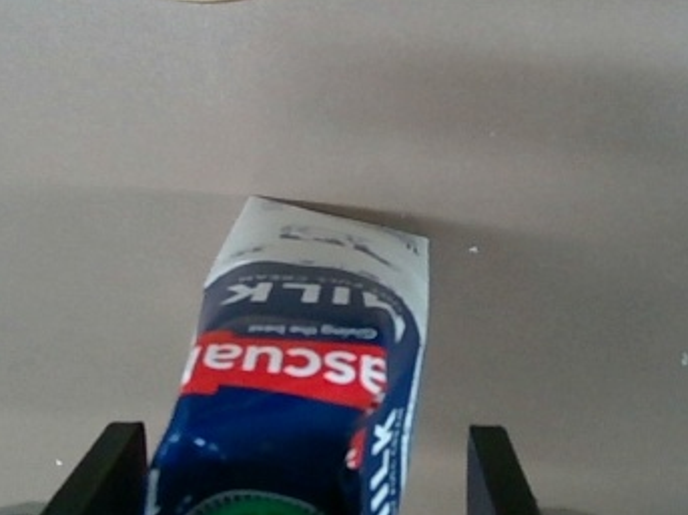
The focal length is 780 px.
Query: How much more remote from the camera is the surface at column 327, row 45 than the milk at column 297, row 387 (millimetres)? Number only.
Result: 144
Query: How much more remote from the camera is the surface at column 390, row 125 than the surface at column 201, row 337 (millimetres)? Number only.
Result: 133
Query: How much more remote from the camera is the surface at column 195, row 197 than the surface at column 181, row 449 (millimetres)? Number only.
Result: 173
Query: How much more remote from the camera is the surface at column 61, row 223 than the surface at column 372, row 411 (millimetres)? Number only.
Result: 170
